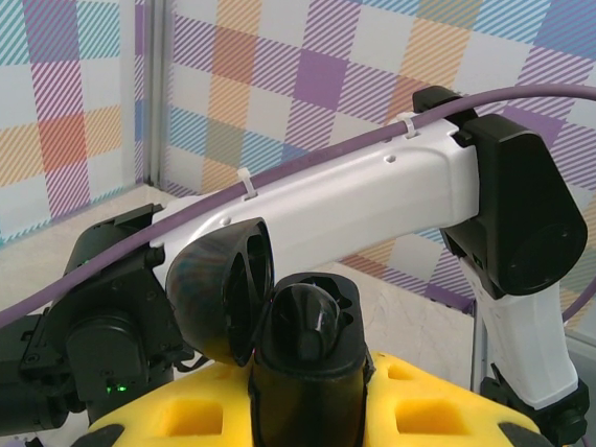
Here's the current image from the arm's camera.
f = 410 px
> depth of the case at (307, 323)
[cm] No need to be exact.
7 centimeters
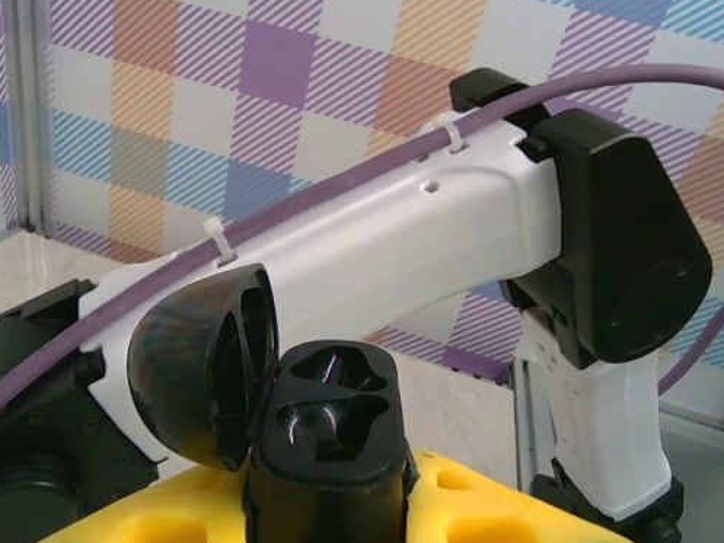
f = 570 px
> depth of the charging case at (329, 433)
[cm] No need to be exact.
8 centimeters
